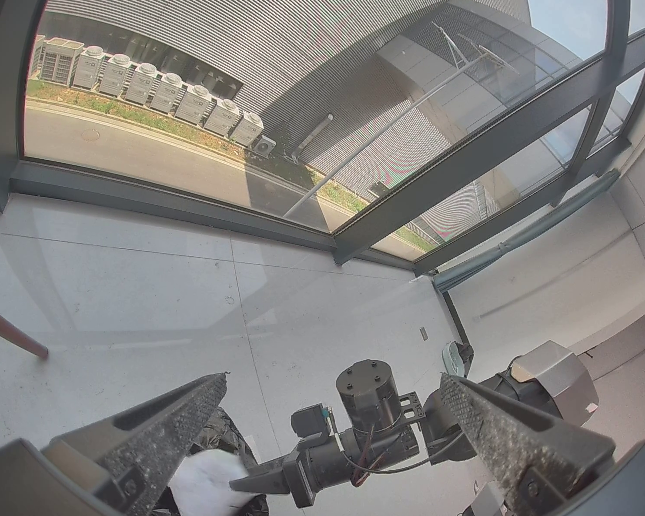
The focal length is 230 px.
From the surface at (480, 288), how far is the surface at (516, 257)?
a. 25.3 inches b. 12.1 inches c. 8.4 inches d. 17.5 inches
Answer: a.
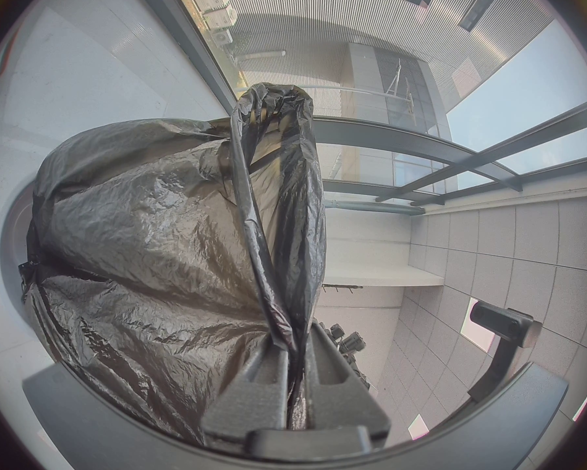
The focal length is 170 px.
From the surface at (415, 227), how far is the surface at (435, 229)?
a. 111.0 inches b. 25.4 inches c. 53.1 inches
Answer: b.
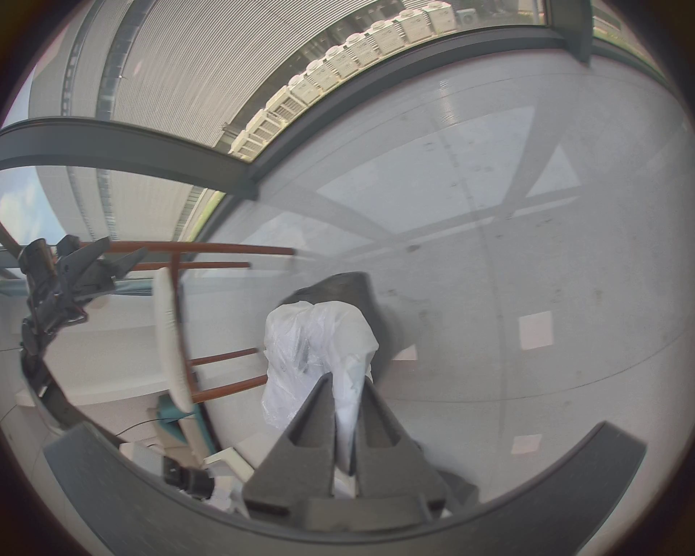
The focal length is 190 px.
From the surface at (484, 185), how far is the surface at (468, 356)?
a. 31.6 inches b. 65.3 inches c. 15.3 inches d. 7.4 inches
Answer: c.
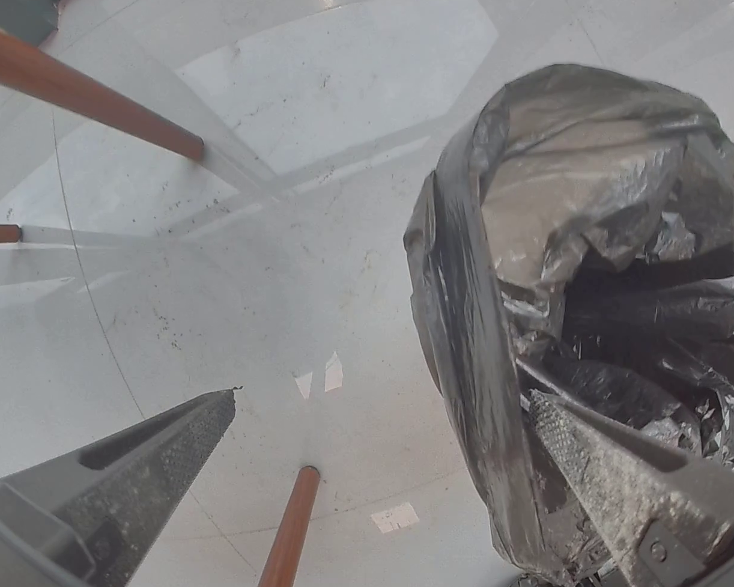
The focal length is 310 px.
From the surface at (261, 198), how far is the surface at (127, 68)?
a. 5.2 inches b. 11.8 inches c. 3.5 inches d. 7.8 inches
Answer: b.
